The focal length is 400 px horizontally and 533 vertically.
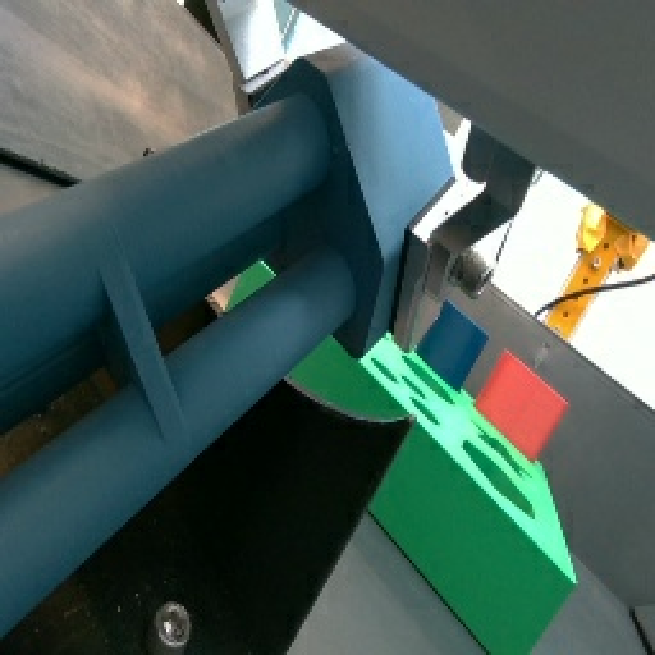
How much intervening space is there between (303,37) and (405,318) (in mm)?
3750

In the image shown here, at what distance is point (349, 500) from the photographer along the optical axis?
10.7 cm

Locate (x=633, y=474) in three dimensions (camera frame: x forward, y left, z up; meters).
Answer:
(0.429, -0.340, -0.120)

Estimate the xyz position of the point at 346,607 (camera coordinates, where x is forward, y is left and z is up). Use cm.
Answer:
(16.1, -1.1, -8.5)

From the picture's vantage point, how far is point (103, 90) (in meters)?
0.334

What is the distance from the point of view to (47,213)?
64 millimetres

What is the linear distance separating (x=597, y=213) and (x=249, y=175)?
1.872ft

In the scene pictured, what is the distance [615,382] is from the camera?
0.451m

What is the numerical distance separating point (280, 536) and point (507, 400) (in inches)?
12.27

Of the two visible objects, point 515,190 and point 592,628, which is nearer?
point 515,190

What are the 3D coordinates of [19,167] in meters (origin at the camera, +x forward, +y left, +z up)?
(0.270, 0.205, 0.082)

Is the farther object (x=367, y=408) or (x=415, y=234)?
(x=367, y=408)

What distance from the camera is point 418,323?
124mm

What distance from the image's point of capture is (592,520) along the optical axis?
43.3 centimetres

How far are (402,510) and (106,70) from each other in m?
0.354

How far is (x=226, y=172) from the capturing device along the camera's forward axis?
3.26 inches

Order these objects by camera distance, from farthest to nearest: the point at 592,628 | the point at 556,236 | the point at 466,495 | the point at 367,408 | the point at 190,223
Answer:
the point at 556,236
the point at 592,628
the point at 367,408
the point at 466,495
the point at 190,223

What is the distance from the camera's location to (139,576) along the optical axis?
10.9 cm

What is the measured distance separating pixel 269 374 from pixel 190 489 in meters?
0.053

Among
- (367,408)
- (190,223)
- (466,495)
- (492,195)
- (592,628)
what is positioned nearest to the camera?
(190,223)

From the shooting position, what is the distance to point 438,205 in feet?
0.382

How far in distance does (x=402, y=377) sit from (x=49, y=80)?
1.003ft
